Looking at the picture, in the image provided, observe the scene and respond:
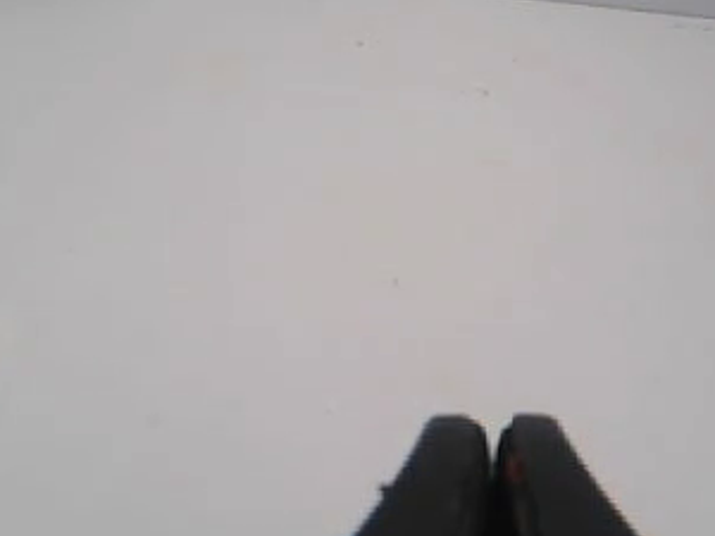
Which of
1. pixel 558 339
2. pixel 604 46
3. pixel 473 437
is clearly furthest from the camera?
pixel 604 46

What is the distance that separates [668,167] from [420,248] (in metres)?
0.139

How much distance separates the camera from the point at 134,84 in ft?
1.835

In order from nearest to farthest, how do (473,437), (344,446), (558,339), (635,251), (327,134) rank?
(473,437)
(344,446)
(558,339)
(635,251)
(327,134)

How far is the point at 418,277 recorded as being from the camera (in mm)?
446

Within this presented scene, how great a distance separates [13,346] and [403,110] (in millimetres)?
228

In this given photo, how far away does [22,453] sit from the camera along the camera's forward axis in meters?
0.363

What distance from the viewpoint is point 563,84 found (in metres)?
0.589

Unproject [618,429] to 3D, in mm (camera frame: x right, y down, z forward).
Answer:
(86, 53, 382)

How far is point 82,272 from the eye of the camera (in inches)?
17.26

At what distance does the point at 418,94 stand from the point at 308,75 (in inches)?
2.17

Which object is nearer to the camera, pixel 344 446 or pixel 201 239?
pixel 344 446

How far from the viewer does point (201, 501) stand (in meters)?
0.350

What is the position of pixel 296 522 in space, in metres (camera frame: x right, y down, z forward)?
(-0.017, 0.073, 0.345)

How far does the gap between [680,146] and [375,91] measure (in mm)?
149

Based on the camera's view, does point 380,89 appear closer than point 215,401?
No

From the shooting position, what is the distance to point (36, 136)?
516 millimetres

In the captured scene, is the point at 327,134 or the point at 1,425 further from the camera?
the point at 327,134

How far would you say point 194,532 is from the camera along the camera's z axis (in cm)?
34.1

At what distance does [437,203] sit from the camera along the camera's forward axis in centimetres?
48.9

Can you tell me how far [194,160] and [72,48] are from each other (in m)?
0.121

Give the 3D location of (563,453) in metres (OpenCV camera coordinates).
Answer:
(0.019, 0.017, 0.105)

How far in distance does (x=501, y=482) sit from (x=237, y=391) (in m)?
0.293
